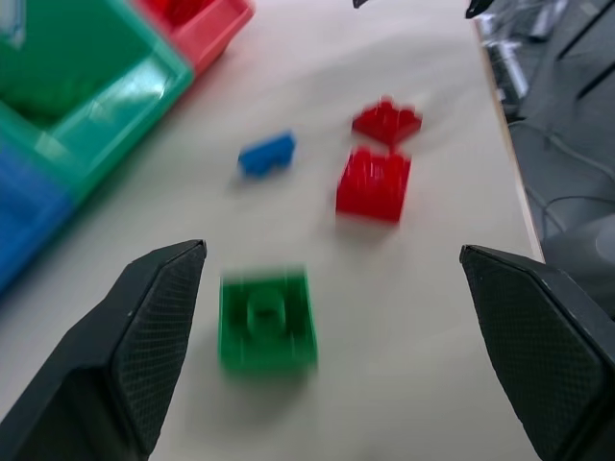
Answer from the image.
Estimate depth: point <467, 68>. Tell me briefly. I'd say 27.6 centimeters.
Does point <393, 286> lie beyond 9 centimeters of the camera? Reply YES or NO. YES
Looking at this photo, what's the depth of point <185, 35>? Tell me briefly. 25.1 centimeters from the camera.
